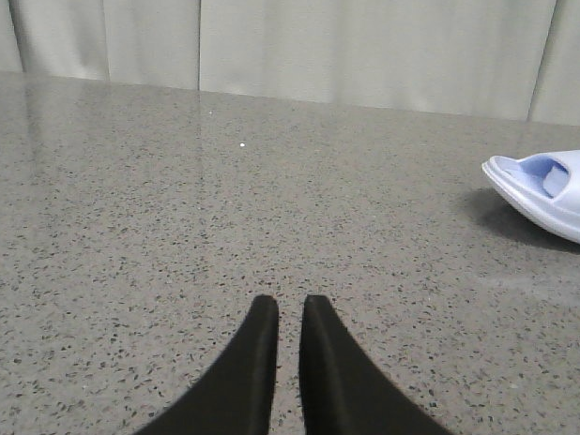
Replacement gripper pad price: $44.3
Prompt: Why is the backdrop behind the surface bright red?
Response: The backdrop isn't red; it is a pale, whitish color.

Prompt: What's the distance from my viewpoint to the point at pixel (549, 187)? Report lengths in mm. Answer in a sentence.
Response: It's roughly 327 mm from the lens.

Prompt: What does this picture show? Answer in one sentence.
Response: It shows a speckled grayish-brown surface with a curved white object partly in view at the right edge and dark gripper fingers at the bottom.

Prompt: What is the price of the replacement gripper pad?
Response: $44.3

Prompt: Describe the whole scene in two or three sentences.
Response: A mostly empty speckled, stone-like surface fills most of the view, with a pale paneled or draped backdrop behind it. A curved white object with a bluish tint is cut off by the right edge. Two dark gripper fingers reach in from the bottom.

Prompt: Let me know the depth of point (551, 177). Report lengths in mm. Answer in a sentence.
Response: It's roughly 329 mm from the lens.

